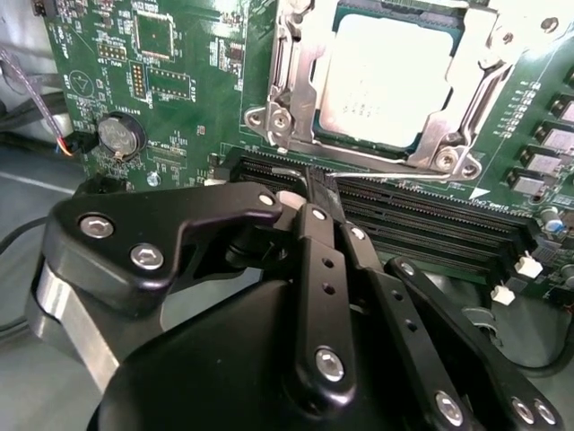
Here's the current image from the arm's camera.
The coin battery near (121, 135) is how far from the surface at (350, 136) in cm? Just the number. 10.8
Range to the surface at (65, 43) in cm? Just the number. 15.4
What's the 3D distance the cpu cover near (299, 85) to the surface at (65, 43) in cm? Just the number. 10.7
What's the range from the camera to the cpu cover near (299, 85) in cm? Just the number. 13.6
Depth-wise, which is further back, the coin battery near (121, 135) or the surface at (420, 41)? coin battery near (121, 135)
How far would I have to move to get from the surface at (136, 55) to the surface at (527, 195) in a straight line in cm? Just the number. 17.7
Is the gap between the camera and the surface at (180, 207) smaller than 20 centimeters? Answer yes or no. yes
